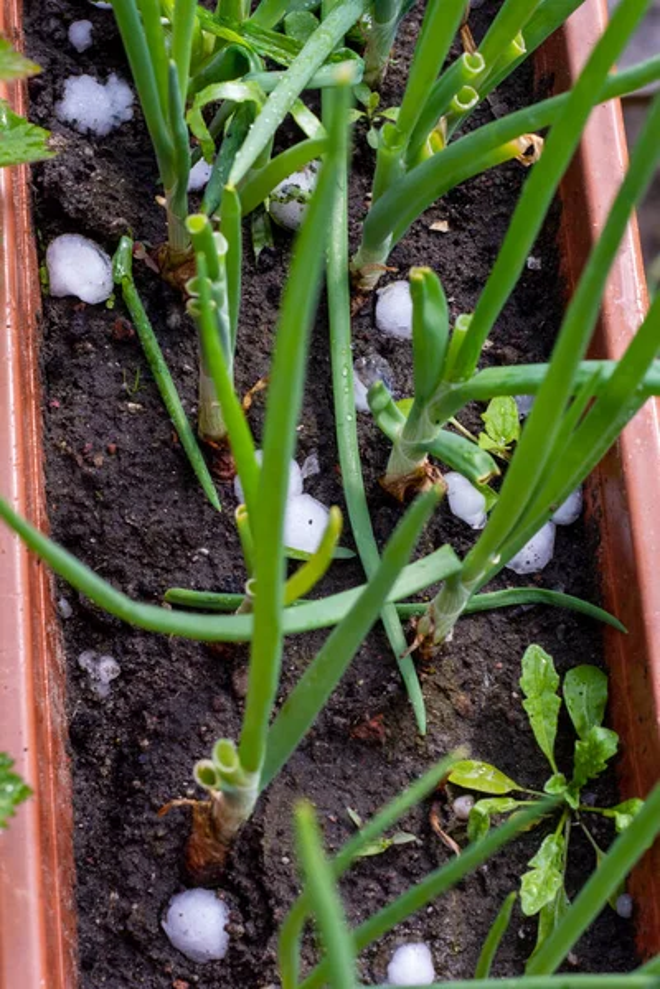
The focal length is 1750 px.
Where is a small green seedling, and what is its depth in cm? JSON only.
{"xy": [558, 785], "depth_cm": 55.1}
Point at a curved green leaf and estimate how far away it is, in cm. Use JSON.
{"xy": [542, 699], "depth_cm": 55.9}
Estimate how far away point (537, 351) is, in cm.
61.4
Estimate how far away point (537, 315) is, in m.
0.621
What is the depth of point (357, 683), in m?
0.558
